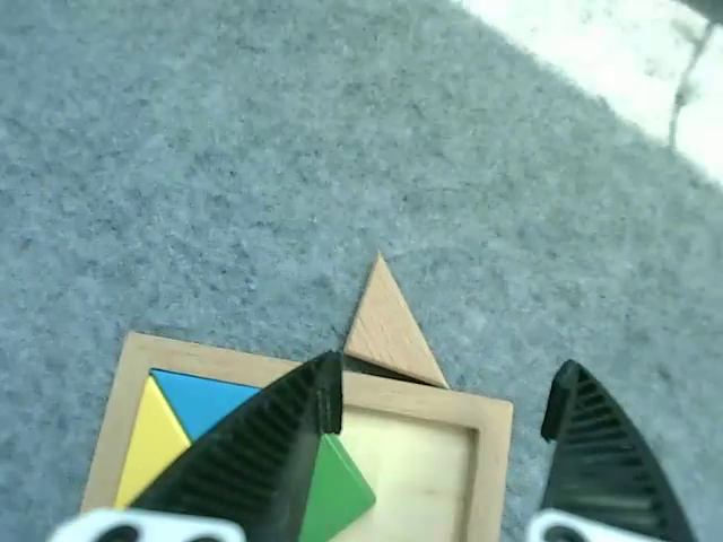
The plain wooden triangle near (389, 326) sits 159 millimeters from the camera.
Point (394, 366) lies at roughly 157 millimeters from the camera.
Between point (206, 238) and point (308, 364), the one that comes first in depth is point (308, 364).
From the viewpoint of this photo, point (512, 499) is 156 millimeters away.
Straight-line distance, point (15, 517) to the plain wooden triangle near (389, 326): 129 millimeters.
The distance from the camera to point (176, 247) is 173 millimeters.
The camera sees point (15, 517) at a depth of 155 millimeters.
